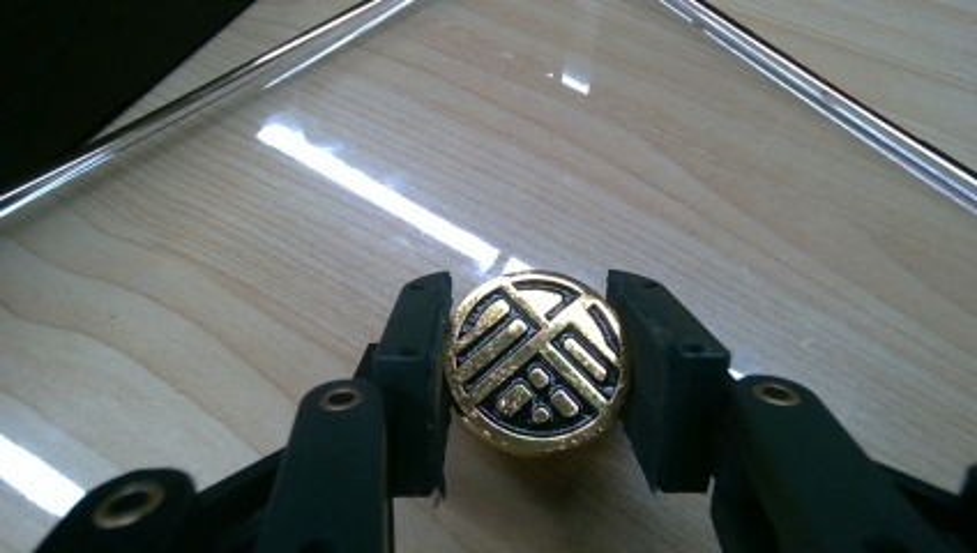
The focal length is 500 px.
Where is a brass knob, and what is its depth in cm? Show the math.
Position in the image: (538, 374)
Endpoints: (536, 273), (536, 452)
Apparent span = 452 - 273 = 179 px
True span ≈ 3.0 cm
Depth = focal length × true span / apparent span = 500 × 3.0 / 179 = 8.4 cm
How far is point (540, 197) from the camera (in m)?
0.136
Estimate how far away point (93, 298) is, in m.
0.125
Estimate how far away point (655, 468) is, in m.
0.075
